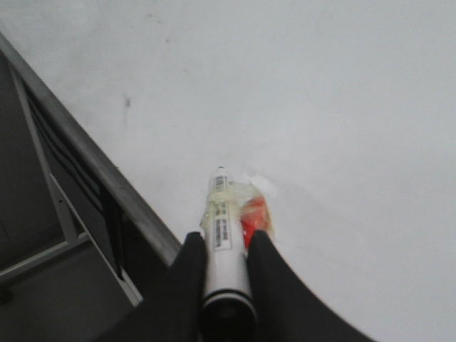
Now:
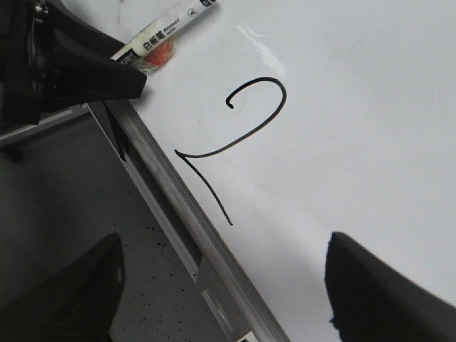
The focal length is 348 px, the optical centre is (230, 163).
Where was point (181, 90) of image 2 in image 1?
[182, 167]
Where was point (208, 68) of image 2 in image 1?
[206, 143]
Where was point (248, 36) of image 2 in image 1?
[239, 112]
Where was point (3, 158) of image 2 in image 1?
out of view
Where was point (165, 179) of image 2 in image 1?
[170, 253]
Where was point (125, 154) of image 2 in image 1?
[122, 270]
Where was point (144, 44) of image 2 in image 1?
moved
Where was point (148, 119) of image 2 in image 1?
[152, 199]
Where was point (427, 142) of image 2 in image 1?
[415, 166]
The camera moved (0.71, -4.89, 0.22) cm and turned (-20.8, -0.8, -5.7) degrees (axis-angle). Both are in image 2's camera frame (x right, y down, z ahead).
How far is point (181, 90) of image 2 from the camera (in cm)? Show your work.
Match in image 1: (182, 167)
Lens distortion: small
Corrected for the turn = (182, 167) rotated by (20.8, 0.8, 5.7) degrees = (190, 31)
Shift in y = 31 - 90 = -59 px
Pixels from centre = 31 - 163 = -132 px
Depth = (focal length · move down - pixels from centre · move ahead) / shift = (348 · (-4.89) - (-132) · 0.22) / (-59) = (-1701.72 - (-29.04)) / (-59) = -1672.68 / (-59) = 28.4 cm
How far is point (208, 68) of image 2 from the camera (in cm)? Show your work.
Match in image 1: (206, 143)
Lens distortion: small
Corrected for the turn = (206, 143) rotated by (20.8, 0.8, 5.7) degrees = (218, 5)
Shift in y = 5 - 68 = -63 px
Pixels from centre = 5 - 163 = -158 px
Depth = (focal length · move down - pixels from centre · move ahead) / shift = (348 · (-4.89) - (-158) · 0.22) / (-63) = (-1701.72 - (-34.76)) / (-63) = -1666.96 / (-63) = 26.5 cm
